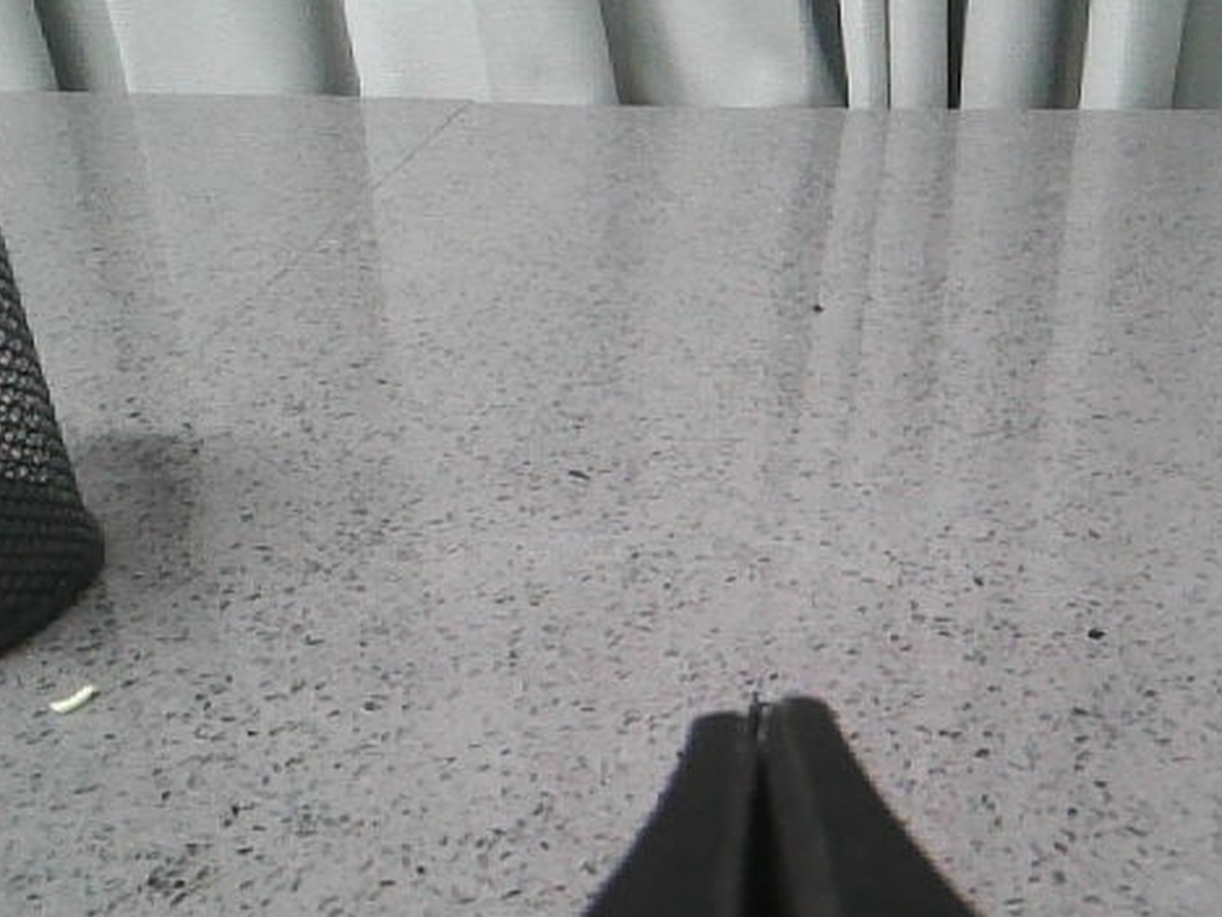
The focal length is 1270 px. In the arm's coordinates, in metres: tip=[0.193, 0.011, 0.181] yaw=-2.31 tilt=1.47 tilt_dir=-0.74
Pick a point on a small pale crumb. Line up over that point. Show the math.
Small pale crumb: pixel (77, 701)
Spot straight below the gripper: below the image
Offset right in the image ≈ -0.128 m
Offset up in the image ≈ 0.101 m
Image right, in the arm's axes = (cos(yaw), sin(yaw)) = (cos(-2.31), sin(-2.31)) = (-0.674, -0.739)
Image up, in the arm's axes = (-sin(yaw), cos(yaw)) = (0.739, -0.674)
Move = offset right × image right + offset up × image up = -0.128 × (-0.674, -0.739) + 0.101 × (0.739, -0.674) = (0.161, 0.027) m
Goal = tip + move = (0.193, 0.011) + (0.161, 0.027) = (0.354, 0.038) m
Distance to move = √(0.161² + 0.027²) = 0.163 m
Lined up to begin with (within 0.02 m)? 0.163 ≥ 0.02, so no
